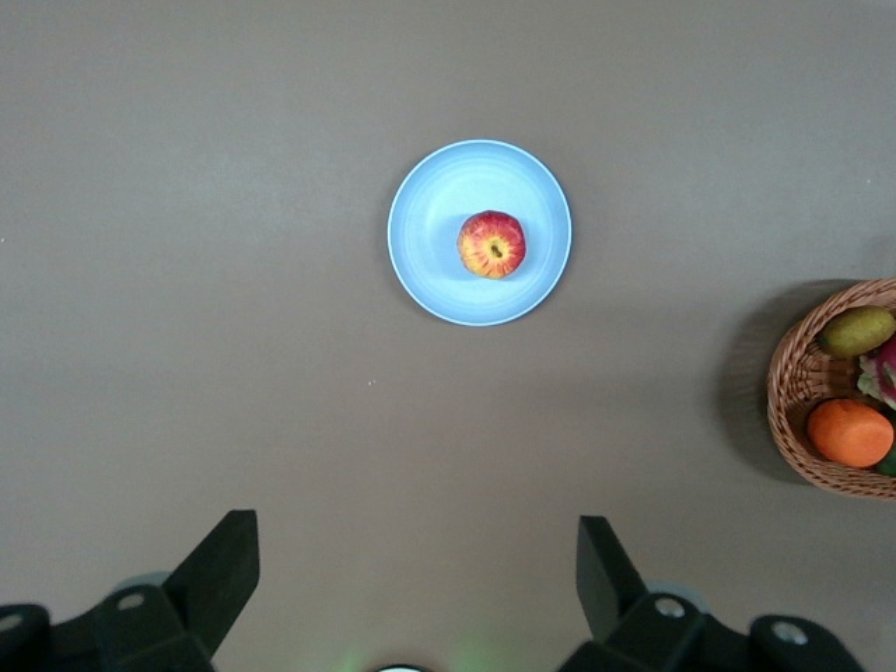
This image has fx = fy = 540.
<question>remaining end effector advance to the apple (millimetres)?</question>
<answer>roughly 399 mm</answer>
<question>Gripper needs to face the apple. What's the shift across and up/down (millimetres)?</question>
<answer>49 mm to the right, then 130 mm up</answer>
